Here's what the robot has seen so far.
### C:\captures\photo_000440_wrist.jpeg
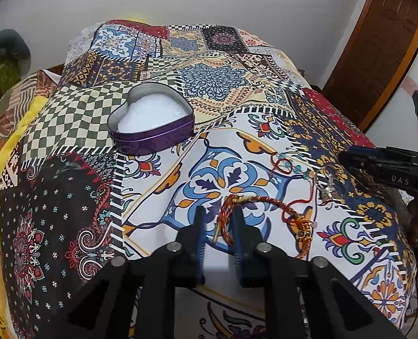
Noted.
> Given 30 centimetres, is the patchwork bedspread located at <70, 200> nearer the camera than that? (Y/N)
Y
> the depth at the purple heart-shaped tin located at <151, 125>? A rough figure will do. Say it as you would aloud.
nineteen centimetres
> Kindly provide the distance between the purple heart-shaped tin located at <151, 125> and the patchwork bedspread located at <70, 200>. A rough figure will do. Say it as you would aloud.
twelve centimetres
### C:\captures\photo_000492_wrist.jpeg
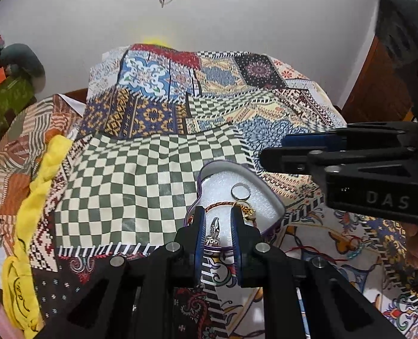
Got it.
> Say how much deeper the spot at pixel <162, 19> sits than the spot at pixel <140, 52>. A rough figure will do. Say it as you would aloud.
forty-five centimetres
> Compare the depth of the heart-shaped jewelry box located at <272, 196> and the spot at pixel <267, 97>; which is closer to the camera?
the heart-shaped jewelry box located at <272, 196>
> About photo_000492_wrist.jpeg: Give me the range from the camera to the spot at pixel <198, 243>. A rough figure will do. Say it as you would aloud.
nine centimetres
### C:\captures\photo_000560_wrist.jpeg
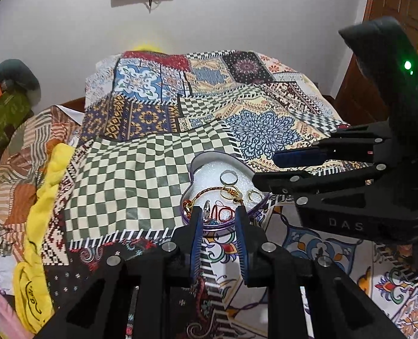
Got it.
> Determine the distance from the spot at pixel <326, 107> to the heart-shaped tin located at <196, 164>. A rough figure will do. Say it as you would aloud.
fifty-two centimetres
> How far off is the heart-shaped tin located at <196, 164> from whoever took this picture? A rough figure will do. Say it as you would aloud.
twenty-three centimetres
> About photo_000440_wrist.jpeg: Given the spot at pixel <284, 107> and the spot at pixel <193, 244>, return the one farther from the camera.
the spot at pixel <284, 107>
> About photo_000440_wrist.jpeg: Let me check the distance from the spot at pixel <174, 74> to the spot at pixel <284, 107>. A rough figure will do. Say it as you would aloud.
nineteen centimetres
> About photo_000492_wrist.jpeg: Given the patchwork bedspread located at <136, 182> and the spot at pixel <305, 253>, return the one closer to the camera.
the spot at pixel <305, 253>
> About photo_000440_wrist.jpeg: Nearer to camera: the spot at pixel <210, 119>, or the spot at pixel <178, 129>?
the spot at pixel <178, 129>
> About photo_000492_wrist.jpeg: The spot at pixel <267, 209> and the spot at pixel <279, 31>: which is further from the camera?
the spot at pixel <279, 31>
